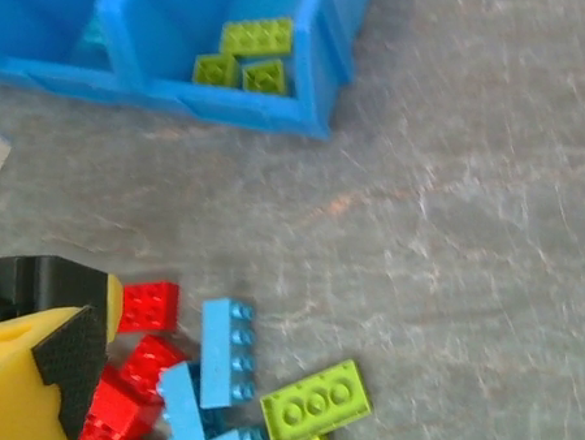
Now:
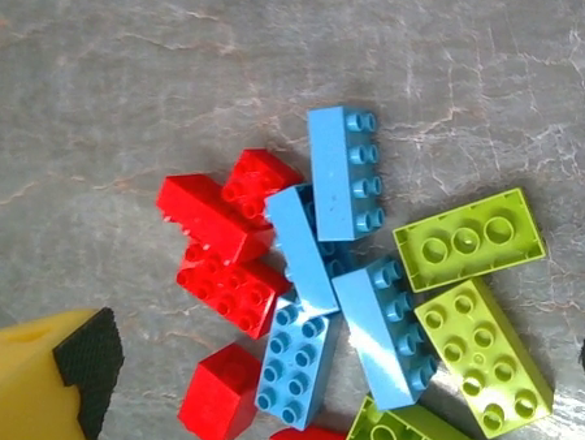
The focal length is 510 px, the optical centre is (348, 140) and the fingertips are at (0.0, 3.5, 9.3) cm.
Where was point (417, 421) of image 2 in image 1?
out of view
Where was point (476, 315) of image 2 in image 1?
out of view
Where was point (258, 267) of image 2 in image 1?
out of view
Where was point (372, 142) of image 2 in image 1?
[249, 328]
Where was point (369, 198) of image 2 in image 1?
[245, 372]
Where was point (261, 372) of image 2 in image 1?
out of view
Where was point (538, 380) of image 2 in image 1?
out of view
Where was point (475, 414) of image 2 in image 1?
out of view
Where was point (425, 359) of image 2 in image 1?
out of view
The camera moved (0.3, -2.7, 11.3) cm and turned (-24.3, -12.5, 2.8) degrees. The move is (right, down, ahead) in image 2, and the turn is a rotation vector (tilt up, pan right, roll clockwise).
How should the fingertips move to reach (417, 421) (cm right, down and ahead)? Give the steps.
In image 1: out of view, so can't triangulate
Depth by eye ≈ 23.8 cm
Right of the camera = (x - centre x) × depth / focal length = (417 - 348) × 23.8 / 510 = 3.2 cm
Down from the camera = (y - centre y) × depth / focal length = (421 - 140) × 23.8 / 510 = 13.1 cm
From the fingertips = (right, down, depth) - fingertips = (3.2, 13.1, 23.8) - (0.0, 3.5, 9.3) = (3.2, 9.6, 14.5) cm
Between the fingers? no
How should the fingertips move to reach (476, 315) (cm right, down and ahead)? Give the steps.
In image 1: out of view, so can't triangulate
Depth by eye ≈ 22.6 cm
Right of the camera = (x - centre x) × depth / focal length = (476 - 348) × 22.6 / 510 = 5.7 cm
Down from the camera = (y - centre y) × depth / focal length = (315 - 140) × 22.6 / 510 = 7.8 cm
From the fingertips = (right, down, depth) - fingertips = (5.7, 7.8, 22.6) - (0.0, 3.5, 9.3) = (5.7, 4.3, 13.3) cm
Between the fingers? no
